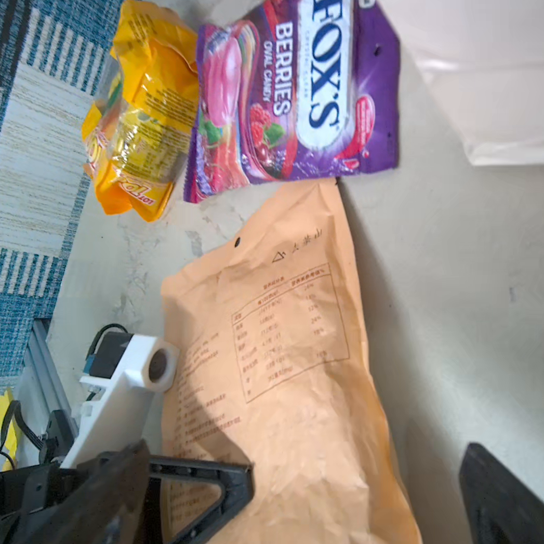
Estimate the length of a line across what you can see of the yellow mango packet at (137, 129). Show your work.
Real span ≈ 18.8 cm
Edges: (109, 214), (176, 15)
Apparent span = √((176 - 109)² + (214 - 15)²) = 210 px
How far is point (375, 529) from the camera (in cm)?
12.8
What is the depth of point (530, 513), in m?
0.069
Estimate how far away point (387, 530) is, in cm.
12.8
